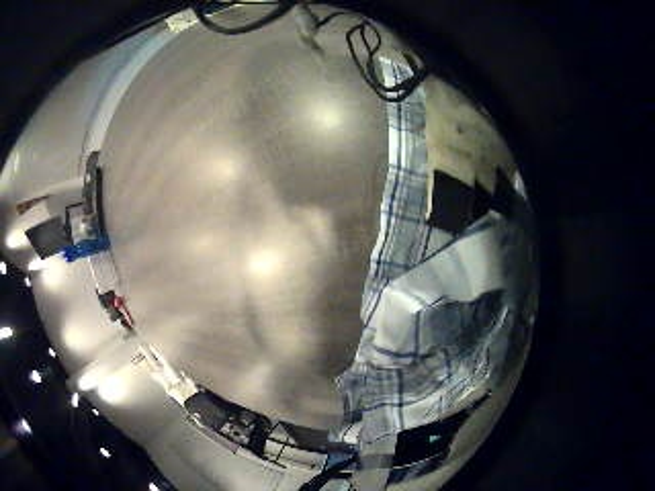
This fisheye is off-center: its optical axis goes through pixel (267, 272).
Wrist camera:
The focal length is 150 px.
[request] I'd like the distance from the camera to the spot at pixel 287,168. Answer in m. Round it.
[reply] Its depth is about 0.10m.
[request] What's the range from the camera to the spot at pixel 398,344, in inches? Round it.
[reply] I'd estimate 4in.
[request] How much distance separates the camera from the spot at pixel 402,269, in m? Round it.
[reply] It's roughly 0.08m from the lens.
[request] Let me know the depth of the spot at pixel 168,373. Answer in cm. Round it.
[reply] Roughly 180cm from the viewpoint.
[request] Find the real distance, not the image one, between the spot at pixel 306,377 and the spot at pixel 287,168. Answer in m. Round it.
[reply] Estimated: 0.23m.
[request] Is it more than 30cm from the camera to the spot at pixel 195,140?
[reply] nope
